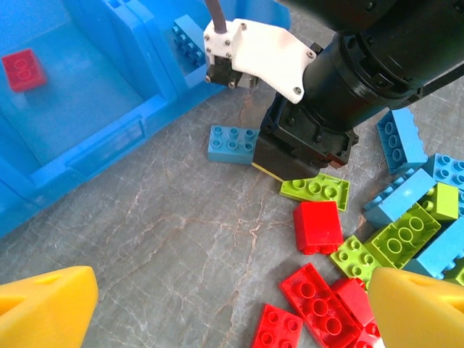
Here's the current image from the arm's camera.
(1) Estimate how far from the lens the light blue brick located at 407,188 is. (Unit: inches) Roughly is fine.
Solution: Around 10 inches.
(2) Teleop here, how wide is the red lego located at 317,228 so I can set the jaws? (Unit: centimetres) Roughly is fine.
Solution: I'd put it at 4 centimetres.
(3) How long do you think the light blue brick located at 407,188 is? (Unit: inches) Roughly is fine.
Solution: close to 3 inches
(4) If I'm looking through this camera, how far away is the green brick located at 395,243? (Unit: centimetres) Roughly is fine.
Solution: I'd say 25 centimetres.
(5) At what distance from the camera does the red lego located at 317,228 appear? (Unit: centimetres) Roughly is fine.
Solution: Maybe 24 centimetres.
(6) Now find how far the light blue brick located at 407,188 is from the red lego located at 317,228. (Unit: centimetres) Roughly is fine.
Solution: Roughly 10 centimetres in a straight line.
